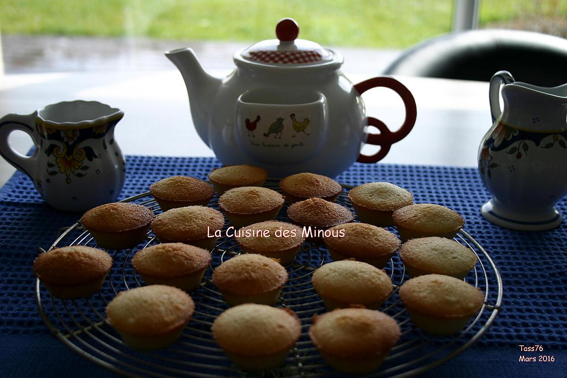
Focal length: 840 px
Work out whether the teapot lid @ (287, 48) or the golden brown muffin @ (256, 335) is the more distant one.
The teapot lid is farther.
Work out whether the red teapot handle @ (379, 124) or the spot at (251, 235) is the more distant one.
The red teapot handle @ (379, 124) is farther.
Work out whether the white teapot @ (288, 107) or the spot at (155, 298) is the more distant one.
The white teapot @ (288, 107) is farther.
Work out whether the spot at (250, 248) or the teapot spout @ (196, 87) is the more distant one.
The teapot spout @ (196, 87) is farther.
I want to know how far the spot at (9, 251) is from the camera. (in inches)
That's 28.2 in.
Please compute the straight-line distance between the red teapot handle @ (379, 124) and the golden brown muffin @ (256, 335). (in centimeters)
roughly 32.1 cm
